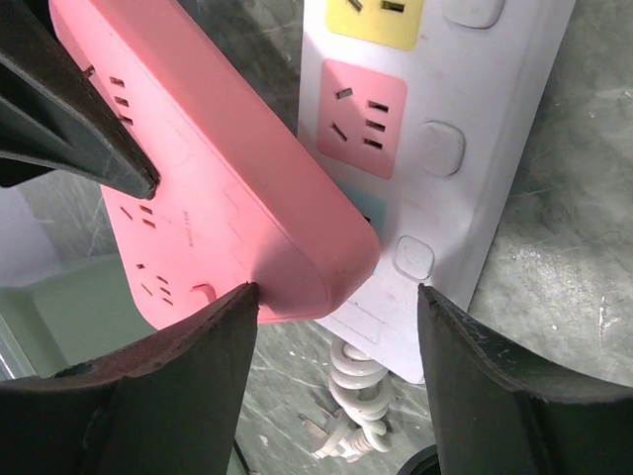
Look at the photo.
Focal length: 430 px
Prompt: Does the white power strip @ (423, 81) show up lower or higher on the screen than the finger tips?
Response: higher

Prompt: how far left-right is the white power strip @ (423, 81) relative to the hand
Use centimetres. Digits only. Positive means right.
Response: 2.6

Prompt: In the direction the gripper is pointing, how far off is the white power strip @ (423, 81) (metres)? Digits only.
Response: 0.035

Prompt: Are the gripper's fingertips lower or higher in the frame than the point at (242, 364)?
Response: higher

